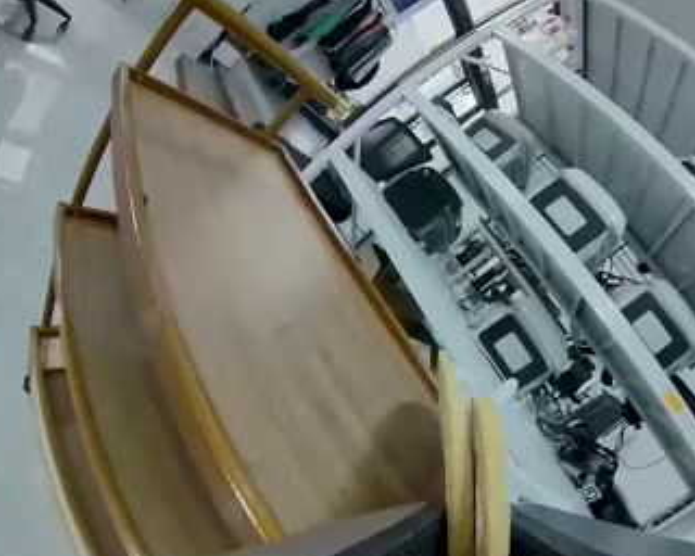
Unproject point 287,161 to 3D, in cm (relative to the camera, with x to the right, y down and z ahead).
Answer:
(-10.6, -19.7, 58.6)

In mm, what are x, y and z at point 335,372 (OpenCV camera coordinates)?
(-13, 81, 285)

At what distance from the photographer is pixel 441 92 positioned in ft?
17.313

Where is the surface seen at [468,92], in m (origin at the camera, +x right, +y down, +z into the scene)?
(1.910, -3.410, 5.414)

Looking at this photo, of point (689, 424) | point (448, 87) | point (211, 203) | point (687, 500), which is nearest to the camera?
point (211, 203)

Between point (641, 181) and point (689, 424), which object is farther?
point (641, 181)

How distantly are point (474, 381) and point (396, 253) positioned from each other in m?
0.475

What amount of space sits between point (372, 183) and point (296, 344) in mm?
1264

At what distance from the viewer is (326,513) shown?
0.549ft

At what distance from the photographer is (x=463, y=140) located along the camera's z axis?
100.3 centimetres

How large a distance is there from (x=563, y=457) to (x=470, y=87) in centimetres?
619.3

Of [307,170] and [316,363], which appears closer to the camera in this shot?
[316,363]

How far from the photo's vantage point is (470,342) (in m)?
0.973

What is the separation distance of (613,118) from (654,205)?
14.19 inches

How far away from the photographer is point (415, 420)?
0.309 meters

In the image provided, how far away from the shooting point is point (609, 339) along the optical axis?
88.4cm

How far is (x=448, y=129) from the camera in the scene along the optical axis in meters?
1.046

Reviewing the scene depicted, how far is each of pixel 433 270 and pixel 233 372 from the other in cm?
113.4

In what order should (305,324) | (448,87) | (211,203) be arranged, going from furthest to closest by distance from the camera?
1. (448,87)
2. (211,203)
3. (305,324)

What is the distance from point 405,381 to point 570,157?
1.447 m

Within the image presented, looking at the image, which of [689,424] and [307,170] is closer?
[689,424]

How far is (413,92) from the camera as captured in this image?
1178 millimetres

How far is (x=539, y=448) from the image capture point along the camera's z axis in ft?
2.548
